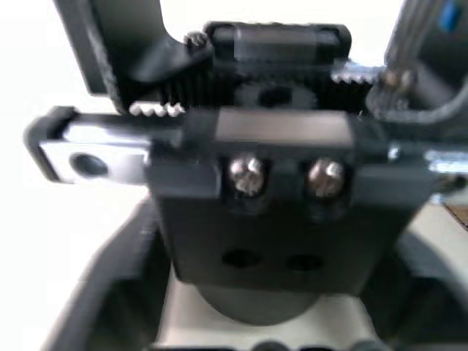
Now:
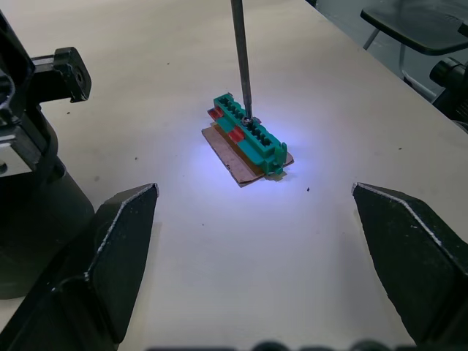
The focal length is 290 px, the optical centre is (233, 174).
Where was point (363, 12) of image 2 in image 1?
out of view
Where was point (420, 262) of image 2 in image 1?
on the gripper
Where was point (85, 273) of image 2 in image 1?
on the gripper
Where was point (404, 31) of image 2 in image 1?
out of view
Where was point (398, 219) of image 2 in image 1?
on the gripper
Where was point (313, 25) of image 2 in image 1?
out of view
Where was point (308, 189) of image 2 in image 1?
out of view
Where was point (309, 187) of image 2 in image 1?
out of view
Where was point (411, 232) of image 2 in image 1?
on the gripper
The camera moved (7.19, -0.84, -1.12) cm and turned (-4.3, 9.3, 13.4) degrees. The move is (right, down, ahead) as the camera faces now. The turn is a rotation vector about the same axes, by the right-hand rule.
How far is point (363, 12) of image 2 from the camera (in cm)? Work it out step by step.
Match in image 1: out of view, so can't triangulate
Depth by eye ≈ 95.0 cm
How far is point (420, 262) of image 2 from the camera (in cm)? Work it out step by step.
Match in image 1: it moves with the camera, so can't triangulate
Depth by eye ≈ 6.7 cm
